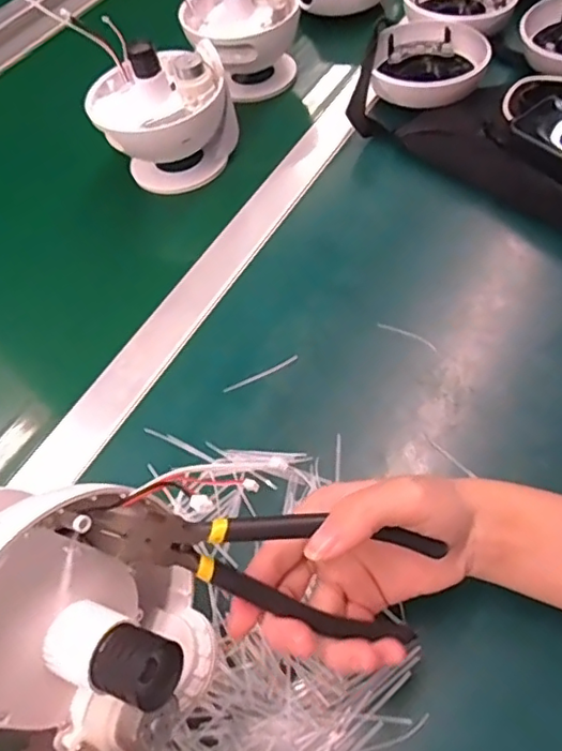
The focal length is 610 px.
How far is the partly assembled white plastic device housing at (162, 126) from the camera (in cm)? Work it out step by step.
Edge pixels: (86, 114), (236, 114)
Physical size ≈ 13.4 cm
Apparent size = 236 − 86 = 150 px
Depth = focal length × physical size ÷ apparent size = 610 × 13.4 ÷ 150 = 54.5 cm
